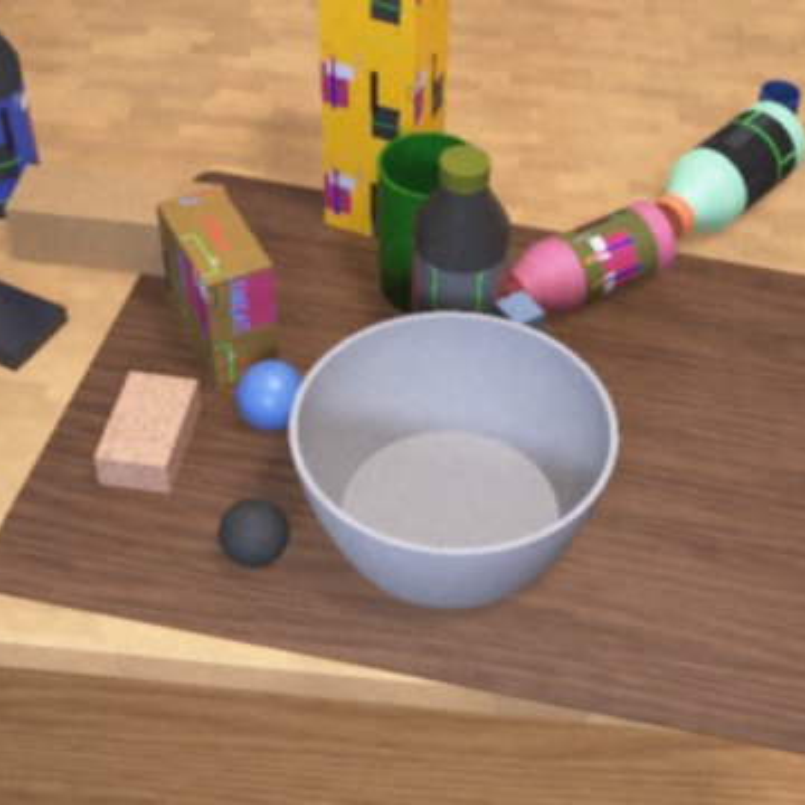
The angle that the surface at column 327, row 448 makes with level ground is 71°.
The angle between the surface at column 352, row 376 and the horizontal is 77°.
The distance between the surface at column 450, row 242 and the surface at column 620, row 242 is 15.7 centimetres.
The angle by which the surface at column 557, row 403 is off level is 74°.
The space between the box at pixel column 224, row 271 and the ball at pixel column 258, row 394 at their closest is 1.9 centimetres.
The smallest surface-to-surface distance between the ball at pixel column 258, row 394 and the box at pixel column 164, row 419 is 2.5 centimetres.
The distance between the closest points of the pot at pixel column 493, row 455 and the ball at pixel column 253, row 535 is 1.8 centimetres.
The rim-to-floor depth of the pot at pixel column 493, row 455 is 7.8 centimetres.
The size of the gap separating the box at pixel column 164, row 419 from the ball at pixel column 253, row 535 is 5.0 centimetres.
